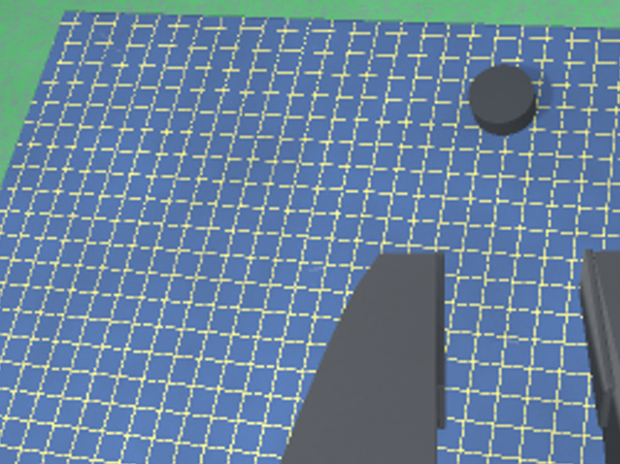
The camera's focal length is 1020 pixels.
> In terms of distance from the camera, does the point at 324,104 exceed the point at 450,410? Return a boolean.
True
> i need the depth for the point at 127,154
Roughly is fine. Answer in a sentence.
As far as I can tell, the point at 127,154 is 55 centimeters from the camera.
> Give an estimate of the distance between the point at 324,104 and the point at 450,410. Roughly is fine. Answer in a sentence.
The distance of the point at 324,104 from the point at 450,410 is about 17 centimeters.
